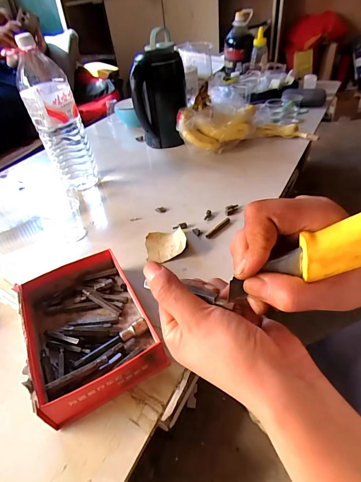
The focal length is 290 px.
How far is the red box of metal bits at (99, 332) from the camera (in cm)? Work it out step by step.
Edge pixels: (34, 412), (161, 342)
True span ≈ 20.4 cm
Span in the image = √((161 − 34)² + (412 − 342)²) = 145 px
Distance from the camera = focal length × true span ÷ span in the image = 290 × 20.4 ÷ 145 = 40.8 cm
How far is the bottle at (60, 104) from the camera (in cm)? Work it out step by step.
Edge pixels: (24, 33), (79, 191)
True span ≈ 39.3 cm
Span in the image = √((79 − 24)² + (191 − 33)²) = 167 px
Distance from the camera = focal length × true span ÷ span in the image = 290 × 39.3 ÷ 167 = 68.2 cm
